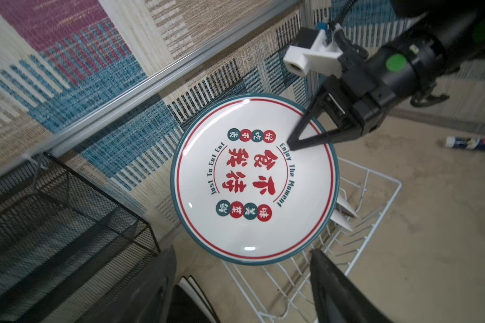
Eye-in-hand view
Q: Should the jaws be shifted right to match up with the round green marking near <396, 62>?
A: yep
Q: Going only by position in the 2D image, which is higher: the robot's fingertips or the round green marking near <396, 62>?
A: the round green marking near <396, 62>
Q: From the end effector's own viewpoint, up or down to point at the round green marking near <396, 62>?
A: up
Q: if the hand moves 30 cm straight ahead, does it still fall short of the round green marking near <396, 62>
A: nope
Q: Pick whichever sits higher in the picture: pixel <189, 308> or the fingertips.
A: the fingertips
